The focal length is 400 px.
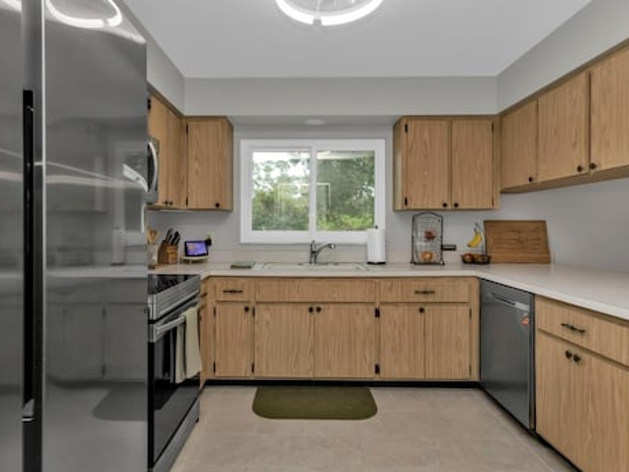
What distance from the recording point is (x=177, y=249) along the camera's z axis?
3.56 metres

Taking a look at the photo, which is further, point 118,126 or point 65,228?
point 118,126

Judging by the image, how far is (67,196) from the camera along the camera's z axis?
76 centimetres

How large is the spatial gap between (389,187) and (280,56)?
5.10ft

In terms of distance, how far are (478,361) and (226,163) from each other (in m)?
2.59

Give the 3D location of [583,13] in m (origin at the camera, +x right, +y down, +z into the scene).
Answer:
(1.56, -1.31, 2.44)

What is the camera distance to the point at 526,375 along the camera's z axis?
2.56 metres

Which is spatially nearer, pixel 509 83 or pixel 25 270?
pixel 25 270

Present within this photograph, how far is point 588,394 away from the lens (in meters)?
2.04

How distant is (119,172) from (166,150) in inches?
81.1

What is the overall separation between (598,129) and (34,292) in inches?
112

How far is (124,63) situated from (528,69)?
2.96 m

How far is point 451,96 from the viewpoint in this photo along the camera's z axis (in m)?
3.46

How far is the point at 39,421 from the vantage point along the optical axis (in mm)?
701

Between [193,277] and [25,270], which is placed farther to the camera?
[193,277]

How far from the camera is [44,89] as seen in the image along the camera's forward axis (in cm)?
68

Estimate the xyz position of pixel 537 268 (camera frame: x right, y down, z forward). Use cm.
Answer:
(172, 24, 328)

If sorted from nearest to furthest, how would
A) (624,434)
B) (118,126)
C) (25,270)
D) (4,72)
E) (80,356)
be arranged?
(4,72), (25,270), (80,356), (118,126), (624,434)

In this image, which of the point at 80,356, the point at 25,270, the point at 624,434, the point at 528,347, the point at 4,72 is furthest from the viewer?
the point at 528,347

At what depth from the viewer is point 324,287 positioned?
10.4 ft

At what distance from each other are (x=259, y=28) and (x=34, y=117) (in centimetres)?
213

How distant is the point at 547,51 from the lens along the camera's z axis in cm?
279

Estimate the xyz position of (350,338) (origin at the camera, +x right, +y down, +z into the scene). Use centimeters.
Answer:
(26, 78, 318)
